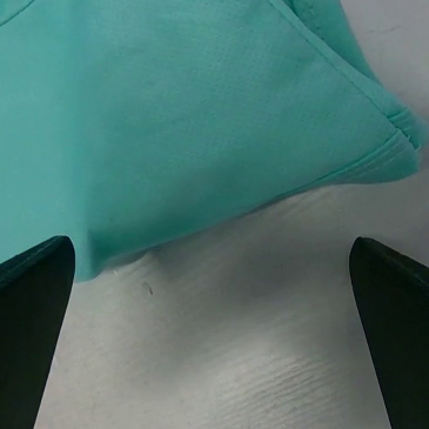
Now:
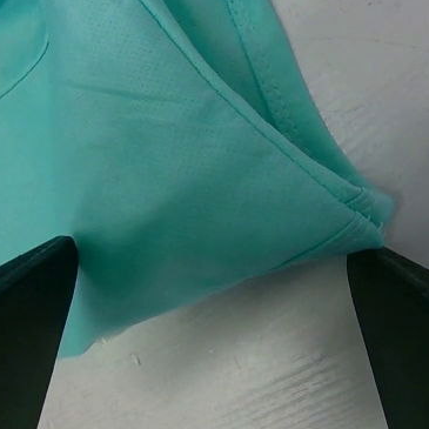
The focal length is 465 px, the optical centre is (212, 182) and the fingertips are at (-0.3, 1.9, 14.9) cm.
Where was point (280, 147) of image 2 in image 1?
[324, 55]
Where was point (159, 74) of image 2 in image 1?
out of view
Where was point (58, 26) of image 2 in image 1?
out of view
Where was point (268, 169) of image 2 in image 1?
[311, 76]
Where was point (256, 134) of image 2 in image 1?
[301, 40]
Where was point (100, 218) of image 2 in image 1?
[129, 125]
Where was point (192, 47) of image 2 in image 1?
out of view
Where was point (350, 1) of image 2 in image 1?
out of view
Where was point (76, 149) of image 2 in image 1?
[106, 54]
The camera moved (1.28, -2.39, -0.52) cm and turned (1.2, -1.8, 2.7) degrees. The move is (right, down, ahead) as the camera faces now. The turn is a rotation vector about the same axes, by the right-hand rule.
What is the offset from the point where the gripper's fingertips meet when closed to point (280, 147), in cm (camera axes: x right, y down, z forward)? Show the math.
Match in image 1: (324, 55)
Lens distortion: small
With the camera's turn undone = (324, 55) rotated by (-1.2, 1.8, -2.7) degrees = (333, 59)
Parallax in y = 59 - 147 = -88 px
Pixels from centre = 59 - 182 = -123 px
Depth = (focal length * move down - pixels from centre * move ahead) / parallax = (465 * (-2.39) - (-123) * (-0.52)) / (-88) = (-1111.35 - 63.96) / (-88) = -1175.31 / (-88) = 13.4 cm
Right of the camera = (x - centre x) * depth / focal length = (280 - 212) * 13.4 / 465 = 2.0 cm
Down from the camera = (y - centre y) * depth / focal length = (147 - 182) * 13.4 / 465 = -1.0 cm
From the fingertips = (right, down, depth) - fingertips = (2.0, -1.0, 13.4) - (-0.3, 1.9, 14.9) = (2.3, -2.9, -1.5) cm
Would the fingertips close on that exact spot? no
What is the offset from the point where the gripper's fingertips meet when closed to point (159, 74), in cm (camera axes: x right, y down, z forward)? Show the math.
Match in image 1: out of view, so can't triangulate
Estimated depth ~ 13.6 cm
Right of the camera = (x - centre x) * depth / focal length = (159 - 212) * 13.6 / 465 = -1.6 cm
Down from the camera = (y - centre y) * depth / focal length = (74 - 182) * 13.6 / 465 = -3.2 cm
From the fingertips = (right, down, depth) - fingertips = (-1.6, -3.2, 13.6) - (-0.3, 1.9, 14.9) = (-1.3, -5.1, -1.3) cm
Would the fingertips close on that exact spot? no
